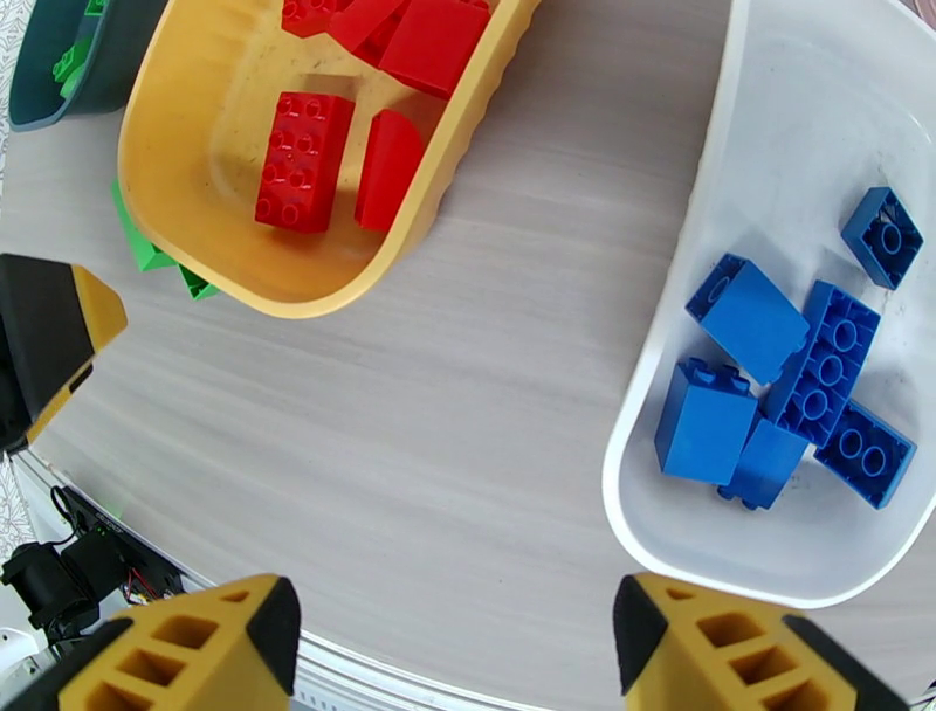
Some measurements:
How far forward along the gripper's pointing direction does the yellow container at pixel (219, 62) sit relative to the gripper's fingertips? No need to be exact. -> ~184 millimeters
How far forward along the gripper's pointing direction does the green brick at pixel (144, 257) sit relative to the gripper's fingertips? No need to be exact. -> ~169 millimeters
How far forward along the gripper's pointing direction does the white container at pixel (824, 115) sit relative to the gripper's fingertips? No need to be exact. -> ~121 millimeters
